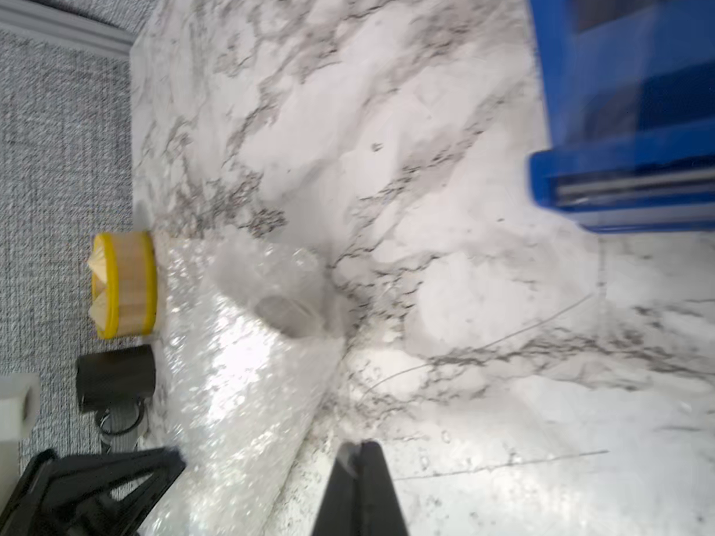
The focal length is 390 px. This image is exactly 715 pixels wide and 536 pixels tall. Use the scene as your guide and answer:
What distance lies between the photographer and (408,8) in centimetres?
21.1

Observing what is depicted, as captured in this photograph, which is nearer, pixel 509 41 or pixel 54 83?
pixel 509 41

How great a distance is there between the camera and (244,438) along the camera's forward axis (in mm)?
255

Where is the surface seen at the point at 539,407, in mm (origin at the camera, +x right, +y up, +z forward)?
(77, -55, 168)

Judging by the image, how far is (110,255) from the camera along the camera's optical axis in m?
0.597

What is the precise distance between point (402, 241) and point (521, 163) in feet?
0.255

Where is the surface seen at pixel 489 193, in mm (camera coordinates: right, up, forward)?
(62, 33, 180)

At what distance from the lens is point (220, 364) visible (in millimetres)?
235

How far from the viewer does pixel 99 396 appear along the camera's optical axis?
0.592 m

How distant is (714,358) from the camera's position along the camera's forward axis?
0.124 m

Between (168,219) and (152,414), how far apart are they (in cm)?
30.7

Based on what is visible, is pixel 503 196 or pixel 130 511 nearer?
pixel 503 196

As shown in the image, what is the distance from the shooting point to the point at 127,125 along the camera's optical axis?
763 mm

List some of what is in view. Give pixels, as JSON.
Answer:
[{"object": "vase", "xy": [291, 310]}]

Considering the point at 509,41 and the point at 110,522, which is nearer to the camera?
the point at 509,41

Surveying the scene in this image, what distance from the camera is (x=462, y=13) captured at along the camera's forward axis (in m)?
0.185

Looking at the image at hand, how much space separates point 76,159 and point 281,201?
24.37 inches

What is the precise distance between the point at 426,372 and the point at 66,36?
0.844 m
